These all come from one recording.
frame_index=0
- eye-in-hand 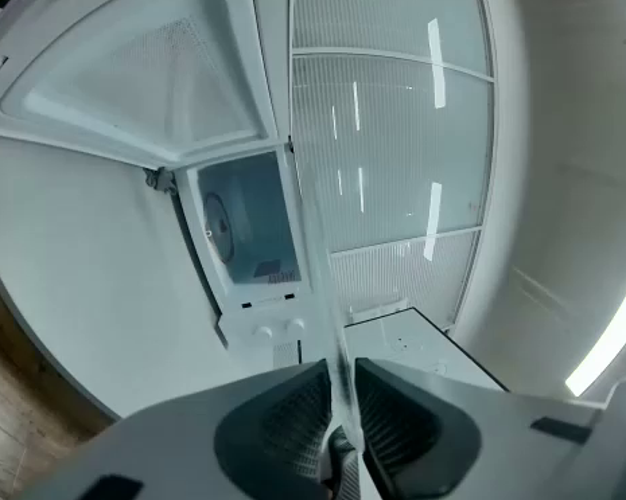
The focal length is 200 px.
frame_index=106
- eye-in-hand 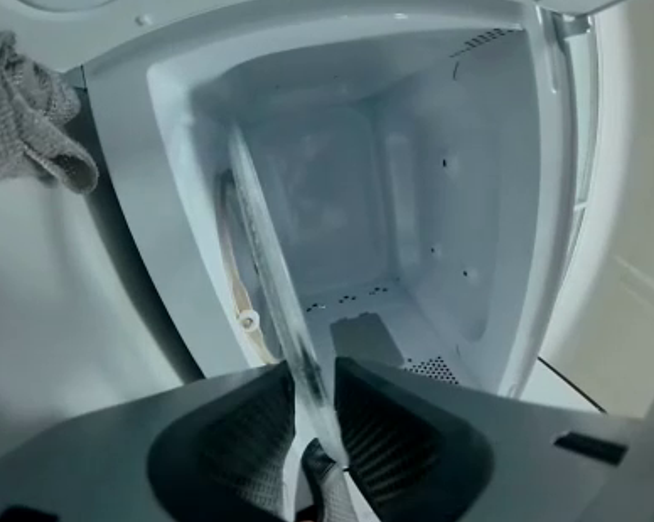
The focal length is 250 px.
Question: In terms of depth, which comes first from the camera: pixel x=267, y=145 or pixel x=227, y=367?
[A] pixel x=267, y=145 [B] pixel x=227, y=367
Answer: [B] pixel x=227, y=367

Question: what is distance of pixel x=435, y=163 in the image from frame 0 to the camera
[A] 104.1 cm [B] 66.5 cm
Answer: [A] 104.1 cm

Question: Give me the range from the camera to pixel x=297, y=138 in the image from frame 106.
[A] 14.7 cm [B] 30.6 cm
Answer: [B] 30.6 cm

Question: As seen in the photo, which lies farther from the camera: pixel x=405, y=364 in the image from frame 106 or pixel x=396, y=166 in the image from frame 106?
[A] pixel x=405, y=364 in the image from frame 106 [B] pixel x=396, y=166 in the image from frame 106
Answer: [B] pixel x=396, y=166 in the image from frame 106

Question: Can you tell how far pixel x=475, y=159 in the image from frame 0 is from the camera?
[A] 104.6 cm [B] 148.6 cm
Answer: [A] 104.6 cm

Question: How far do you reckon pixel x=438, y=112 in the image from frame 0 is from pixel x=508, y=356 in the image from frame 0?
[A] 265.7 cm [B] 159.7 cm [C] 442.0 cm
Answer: [A] 265.7 cm

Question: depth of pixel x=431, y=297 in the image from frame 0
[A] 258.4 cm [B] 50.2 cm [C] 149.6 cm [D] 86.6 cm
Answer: [C] 149.6 cm

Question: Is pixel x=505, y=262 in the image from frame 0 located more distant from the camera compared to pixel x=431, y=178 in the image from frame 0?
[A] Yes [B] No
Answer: [A] Yes

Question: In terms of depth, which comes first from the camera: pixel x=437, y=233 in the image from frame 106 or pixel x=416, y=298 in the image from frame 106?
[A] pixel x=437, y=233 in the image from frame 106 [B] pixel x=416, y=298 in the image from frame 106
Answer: [A] pixel x=437, y=233 in the image from frame 106

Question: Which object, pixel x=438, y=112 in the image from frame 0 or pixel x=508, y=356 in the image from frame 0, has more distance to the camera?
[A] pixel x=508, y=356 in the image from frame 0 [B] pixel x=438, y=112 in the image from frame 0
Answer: [A] pixel x=508, y=356 in the image from frame 0

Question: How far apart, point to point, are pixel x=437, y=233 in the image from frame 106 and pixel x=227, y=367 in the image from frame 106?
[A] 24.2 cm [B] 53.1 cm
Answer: [A] 24.2 cm

